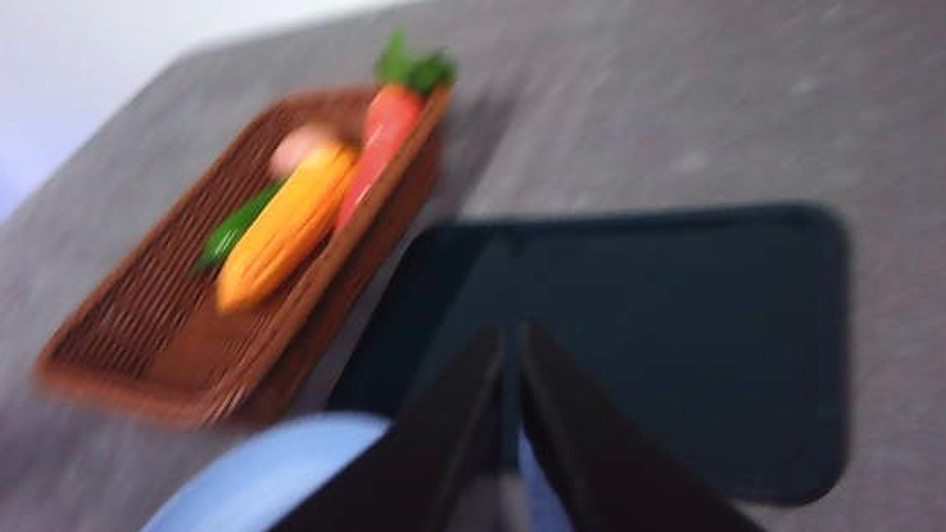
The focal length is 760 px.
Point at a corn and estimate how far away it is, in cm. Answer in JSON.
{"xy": [295, 221], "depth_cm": 51.3}
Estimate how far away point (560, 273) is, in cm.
43.9
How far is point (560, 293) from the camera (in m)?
0.43
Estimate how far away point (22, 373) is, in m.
0.60
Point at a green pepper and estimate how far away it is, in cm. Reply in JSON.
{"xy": [231, 229], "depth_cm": 53.9}
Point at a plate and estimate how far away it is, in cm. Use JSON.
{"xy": [231, 502], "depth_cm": 38.6}
